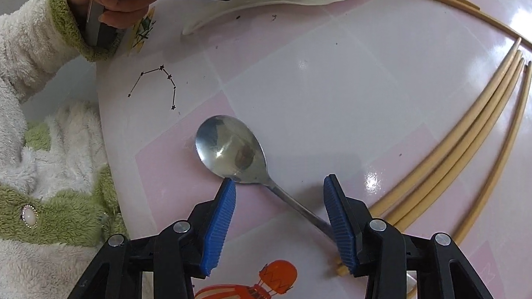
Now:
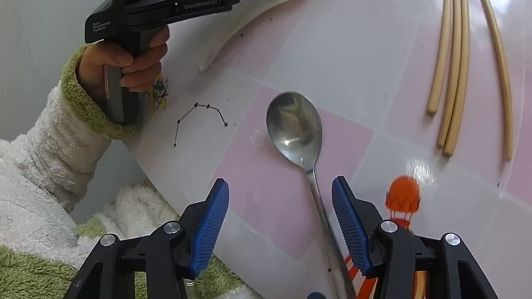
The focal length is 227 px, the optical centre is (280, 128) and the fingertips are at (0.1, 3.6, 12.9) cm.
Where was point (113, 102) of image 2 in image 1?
[91, 28]
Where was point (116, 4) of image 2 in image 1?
out of view
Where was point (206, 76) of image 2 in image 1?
[184, 44]
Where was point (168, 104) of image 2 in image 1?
[142, 50]
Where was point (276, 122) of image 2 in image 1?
[207, 138]
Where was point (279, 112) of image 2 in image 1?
[216, 130]
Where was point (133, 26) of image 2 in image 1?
out of view
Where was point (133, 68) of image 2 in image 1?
[116, 8]
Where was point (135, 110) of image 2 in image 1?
[110, 40]
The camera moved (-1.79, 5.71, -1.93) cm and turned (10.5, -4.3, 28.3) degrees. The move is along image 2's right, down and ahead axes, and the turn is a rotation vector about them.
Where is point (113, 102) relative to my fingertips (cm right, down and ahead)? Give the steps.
Match in image 1: (91, 28)
Lens distortion: too large to triangulate
Estimated depth ~ 18.5 cm
Right of the camera ~ -17.1 cm
Down from the camera ~ -2.7 cm
From the fingertips = (right, down, depth) - fingertips = (-17.1, -2.7, 18.5) - (0.1, 3.6, 12.9) = (-17.2, -6.3, 5.6) cm
Between the fingers? no
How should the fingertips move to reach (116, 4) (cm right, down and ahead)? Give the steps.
Match in image 1: out of view, so can't triangulate
Estimated depth ~ 11.2 cm
Right of the camera ~ -11.8 cm
Down from the camera ~ -8.9 cm
From the fingertips = (right, down, depth) - fingertips = (-11.8, -8.9, 11.2) - (0.1, 3.6, 12.9) = (-11.9, -12.5, -1.7) cm
Between the fingers? no
